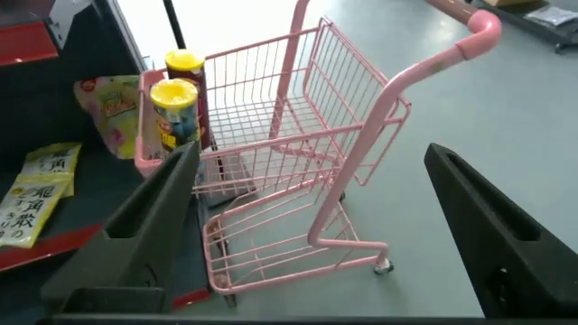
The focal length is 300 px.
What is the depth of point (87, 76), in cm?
69.6
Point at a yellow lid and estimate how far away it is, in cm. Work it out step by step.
Location: (173, 93)
Edges: (150, 94), (197, 94)
Size in the image = 197 − 150 = 47 px
Physical size ≈ 6.5 cm
Depth = focal length × physical size / size in the image = 300 × 6.5 / 47 = 41.5 cm
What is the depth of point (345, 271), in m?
1.13
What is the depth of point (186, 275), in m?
0.95
